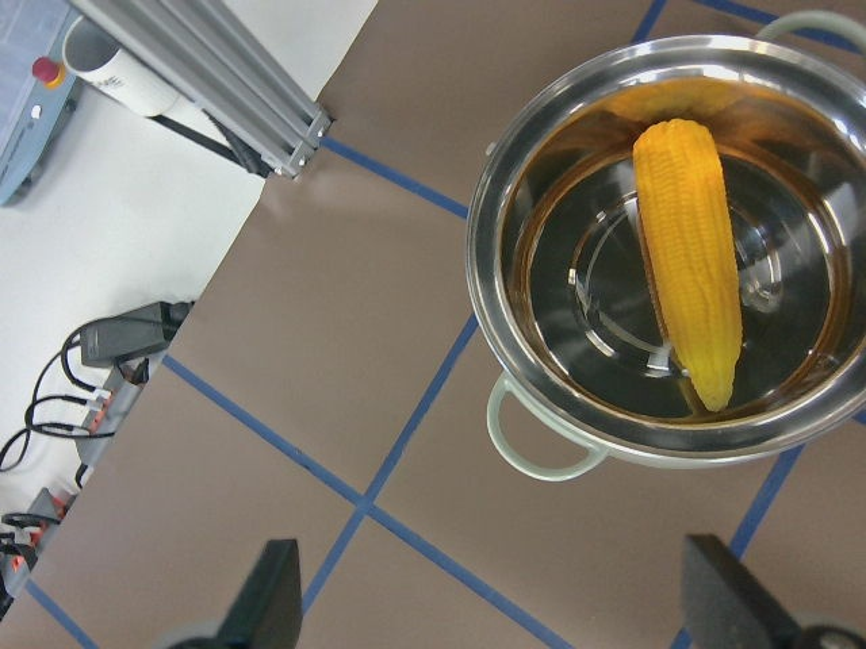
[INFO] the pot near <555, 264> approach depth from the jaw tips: 11.1 inches
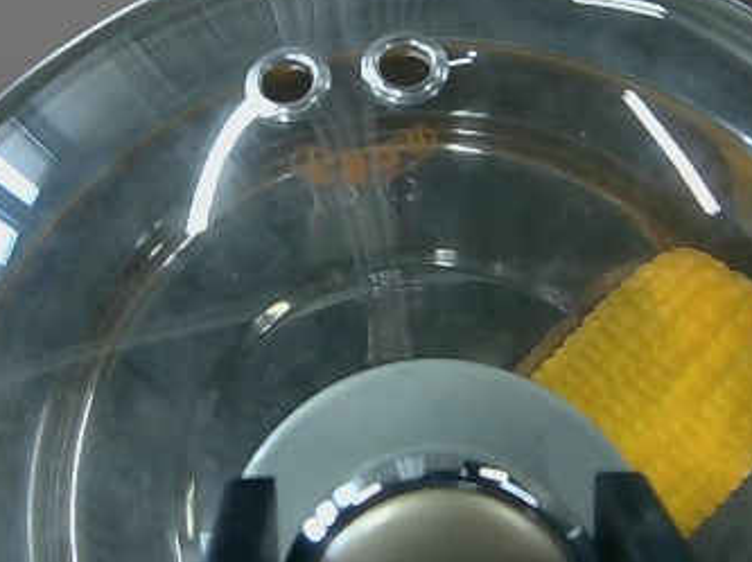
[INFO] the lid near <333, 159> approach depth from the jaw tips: 3.6 inches
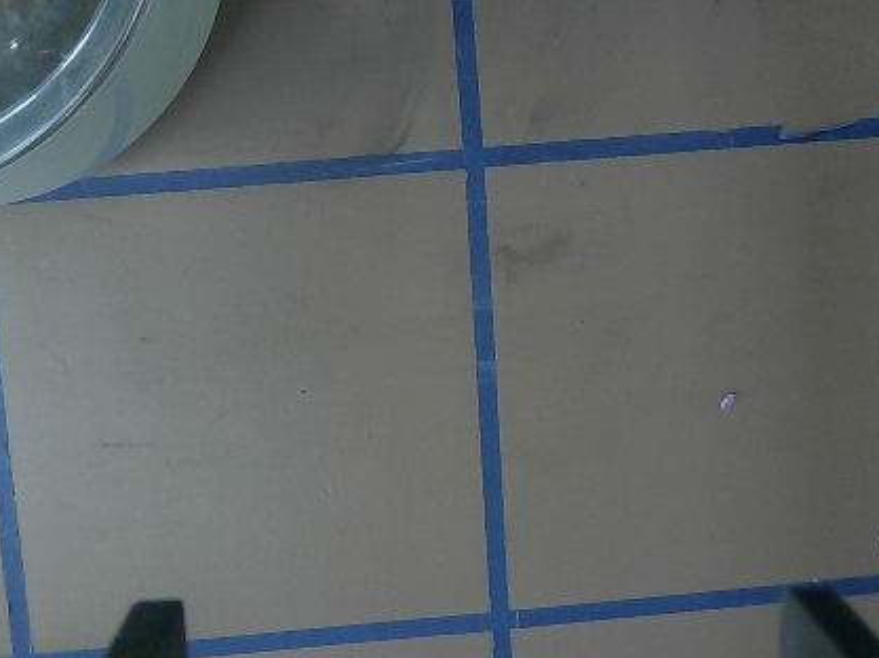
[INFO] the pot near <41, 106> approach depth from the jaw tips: 7.3 inches
